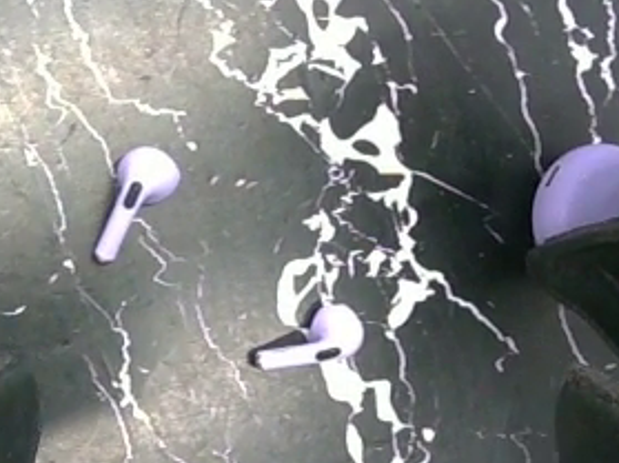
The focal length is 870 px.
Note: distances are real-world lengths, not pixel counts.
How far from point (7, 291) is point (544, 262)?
0.162 m

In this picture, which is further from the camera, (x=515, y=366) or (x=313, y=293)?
(x=515, y=366)

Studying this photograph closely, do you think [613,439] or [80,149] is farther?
[80,149]

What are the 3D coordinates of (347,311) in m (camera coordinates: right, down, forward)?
(0.011, 0.024, 0.260)

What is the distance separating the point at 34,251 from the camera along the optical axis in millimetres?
229

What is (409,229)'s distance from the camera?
10.95 inches

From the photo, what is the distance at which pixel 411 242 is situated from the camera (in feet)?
0.914

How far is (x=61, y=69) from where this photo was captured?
0.763 ft

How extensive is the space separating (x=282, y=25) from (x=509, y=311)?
12.1 centimetres

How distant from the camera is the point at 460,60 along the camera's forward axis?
28.6cm

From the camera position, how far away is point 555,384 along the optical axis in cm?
30.4

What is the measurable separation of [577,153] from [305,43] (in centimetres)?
9.8

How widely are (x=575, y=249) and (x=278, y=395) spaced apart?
9.9 centimetres

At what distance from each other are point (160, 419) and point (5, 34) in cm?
11.2

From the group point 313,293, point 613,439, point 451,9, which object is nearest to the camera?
point 613,439

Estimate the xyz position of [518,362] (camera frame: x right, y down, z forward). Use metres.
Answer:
(0.071, 0.045, 0.296)

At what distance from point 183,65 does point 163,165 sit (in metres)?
0.032

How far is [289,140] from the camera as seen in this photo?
0.855 ft

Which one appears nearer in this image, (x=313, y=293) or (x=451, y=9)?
(x=313, y=293)

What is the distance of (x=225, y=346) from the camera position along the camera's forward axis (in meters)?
0.252

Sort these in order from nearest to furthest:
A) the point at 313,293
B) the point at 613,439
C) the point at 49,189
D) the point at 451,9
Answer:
the point at 613,439 → the point at 49,189 → the point at 313,293 → the point at 451,9

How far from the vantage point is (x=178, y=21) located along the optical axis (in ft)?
0.808

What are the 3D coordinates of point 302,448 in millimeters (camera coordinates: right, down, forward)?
(-2, 66, 262)
